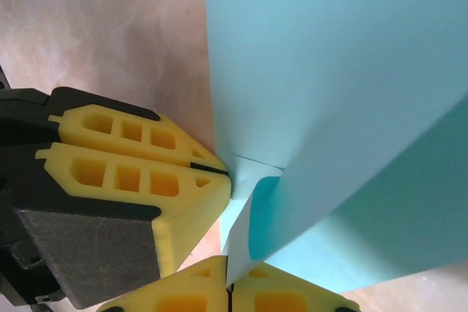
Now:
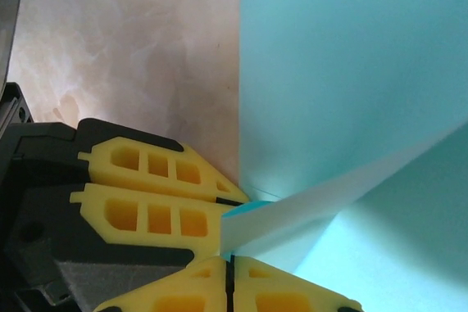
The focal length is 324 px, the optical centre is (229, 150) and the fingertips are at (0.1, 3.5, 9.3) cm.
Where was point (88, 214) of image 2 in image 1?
[53, 170]
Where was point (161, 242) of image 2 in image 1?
[127, 198]
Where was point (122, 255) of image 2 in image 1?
[85, 207]
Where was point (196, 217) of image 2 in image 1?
[167, 179]
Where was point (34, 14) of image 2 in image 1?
[23, 6]
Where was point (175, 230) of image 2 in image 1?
[144, 189]
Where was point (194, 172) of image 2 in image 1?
[169, 139]
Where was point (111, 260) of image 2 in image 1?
[72, 210]
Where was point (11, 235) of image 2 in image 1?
out of view
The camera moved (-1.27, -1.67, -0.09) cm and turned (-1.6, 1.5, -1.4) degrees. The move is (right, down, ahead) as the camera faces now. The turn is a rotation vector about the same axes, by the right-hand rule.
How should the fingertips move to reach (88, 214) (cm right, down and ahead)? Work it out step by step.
Match in image 1: (53, 170)
Lens distortion: small
With the camera's turn undone = (53, 170) rotated by (1.6, -1.5, 1.4) degrees = (42, 157)
Parallax in y = 157 − 214 = -57 px
Pixels from centre = 157 − 150 = 7 px
Depth = (focal length × move down − pixels from centre × move ahead) / parallax = (324 × (-1.67) − 7 × (-0.09)) / (-57) = (-541.08 − (-0.63)) / (-57) = -540.45 / (-57) = 9.5 cm
Right of the camera = (x − centre x) × depth / focal length = (88 − 229) × 9.5 / 324 = -4.1 cm
Down from the camera = (y − centre y) × depth / focal length = (214 − 150) × 9.5 / 324 = 1.9 cm
From the fingertips = (right, down, depth) − fingertips = (-4.1, 1.9, 9.5) − (0.1, 3.5, 9.3) = (-4.2, -1.6, 0.2) cm
Between the fingers? maybe
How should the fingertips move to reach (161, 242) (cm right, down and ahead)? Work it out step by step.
Match in image 1: (127, 198)
Lens distortion: small
With the camera's turn undone = (127, 198) rotated by (1.6, -1.5, 1.4) degrees = (117, 187)
Parallax in y = 187 − 242 = -55 px
Pixels from centre = 187 − 150 = 37 px
Depth = (focal length × move down − pixels from centre × move ahead) / parallax = (324 × (-1.67) − 37 × (-0.09)) / (-55) = (-541.08 − (-3.33)) / (-55) = -537.75 / (-55) = 9.8 cm
Right of the camera = (x − centre x) × depth / focal length = (161 − 229) × 9.8 / 324 = -2.1 cm
Down from the camera = (y − centre y) × depth / focal length = (242 − 150) × 9.8 / 324 = 2.8 cm
From the fingertips = (right, down, depth) − fingertips = (-2.1, 2.8, 9.8) − (0.1, 3.5, 9.3) = (-2.2, -0.7, 0.5) cm
Between the fingers? maybe
